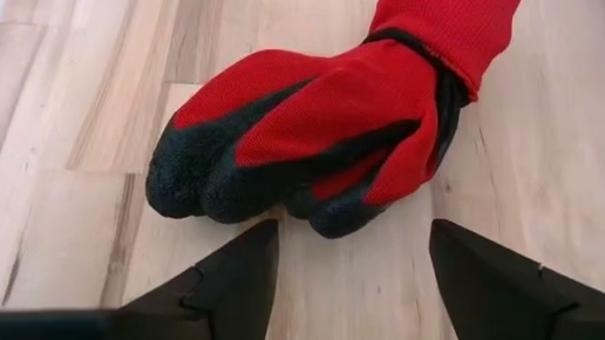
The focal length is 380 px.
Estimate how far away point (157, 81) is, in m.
0.194
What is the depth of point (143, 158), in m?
0.179
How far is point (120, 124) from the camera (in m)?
0.184
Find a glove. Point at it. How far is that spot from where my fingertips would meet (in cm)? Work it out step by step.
Where the fingertips would meet: at (358, 239), depth ≈ 11.0 cm
Glove: at (315, 134), depth ≈ 12.4 cm
Forward = object depth − fingertip depth = 12.4 − 11.0 = 1.4 cm
Right of the fingertips ≈ -1.3 cm
Down from the fingertips ≈ -3.2 cm
Distance = √(forward² + right² + down²) = √(1.4² + (-1.3)² + (-3.2)²) = 3.7 cm
